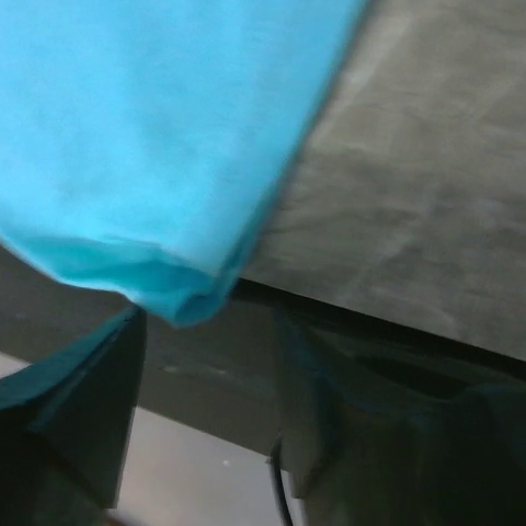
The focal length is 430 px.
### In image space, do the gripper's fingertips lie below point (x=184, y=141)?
Yes.

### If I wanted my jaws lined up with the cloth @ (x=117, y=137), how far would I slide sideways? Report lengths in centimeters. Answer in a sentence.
Seen from the wrist camera, the cloth @ (x=117, y=137) is offset from the fingertips by 2.6 cm to the left.

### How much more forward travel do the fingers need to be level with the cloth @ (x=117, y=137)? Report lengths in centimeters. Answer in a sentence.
Along where the gripper points, the separation between its tips and the cloth @ (x=117, y=137) is 2.9 cm.

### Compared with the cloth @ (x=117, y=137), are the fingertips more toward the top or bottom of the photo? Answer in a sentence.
The fingertips are closer to the bottom edge than the cloth @ (x=117, y=137).

